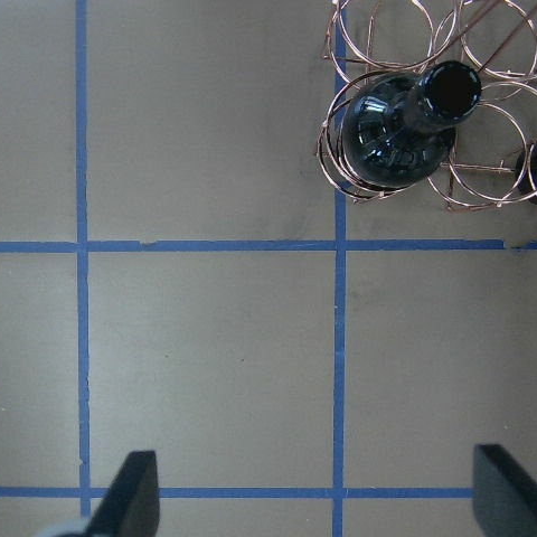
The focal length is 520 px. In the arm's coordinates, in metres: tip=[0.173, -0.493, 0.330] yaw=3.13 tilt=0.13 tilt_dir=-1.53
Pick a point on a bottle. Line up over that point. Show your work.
Bottle: at (401, 120)
Spot straight below the gripper: (289, 334)
Offset right in the image ≈ 0.059 m
Offset up in the image ≈ 0.140 m
Image right, in the arm's axes = (cos(yaw), sin(yaw)) = (cos(3.13), sin(3.13)) = (-1.000, 0.012)
Image up, in the arm's axes = (-sin(yaw), cos(yaw)) = (-0.012, -1.000)
Move = offset right × image right + offset up × image up = 0.059 × (-1.000, 0.012) + 0.140 × (-0.012, -1.000) = (-0.061, -0.139) m
Goal = tip + move = (0.173, -0.493) + (-0.061, -0.139) = (0.112, -0.632) m
Distance to move = √((-0.061)² + (-0.139)²) = 0.152 m
Lined up before moving (within 0.02 m)? 0.152 ≥ 0.02, so no
